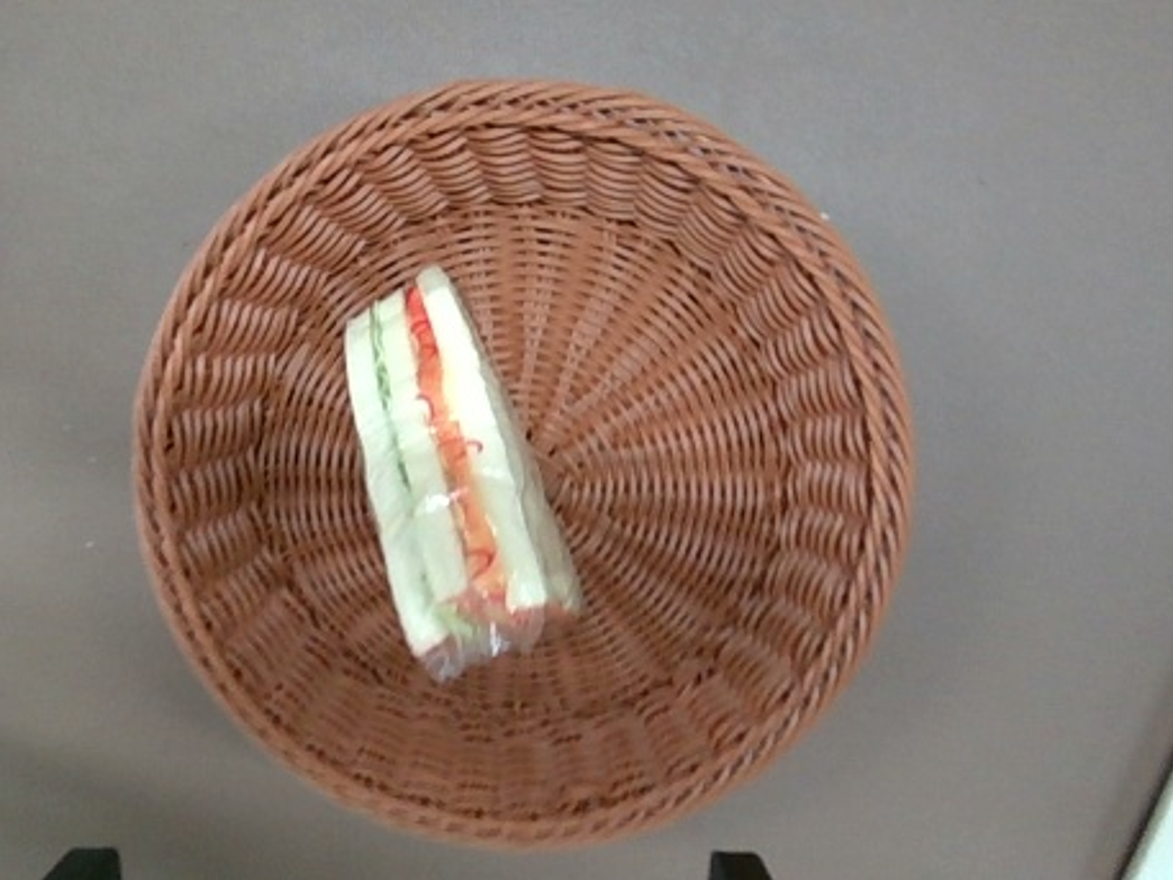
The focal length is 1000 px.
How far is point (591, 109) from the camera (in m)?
0.336
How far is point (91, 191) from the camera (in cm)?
40.8
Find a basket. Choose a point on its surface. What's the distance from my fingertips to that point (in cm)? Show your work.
Where the fingertips would meet: at (423, 865), depth ≈ 16.3 cm
Basket: at (686, 339), depth ≈ 39.6 cm
Forward = object depth - fingertip depth = 39.6 - 16.3 = 23.3 cm
Right of the fingertips ≈ 8.7 cm
Down from the fingertips ≈ -13.5 cm
Distance = √(forward² + right² + down²) = √(23.3² + 8.7² + (-13.5)²) = 28.3 cm
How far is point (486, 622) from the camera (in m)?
0.307
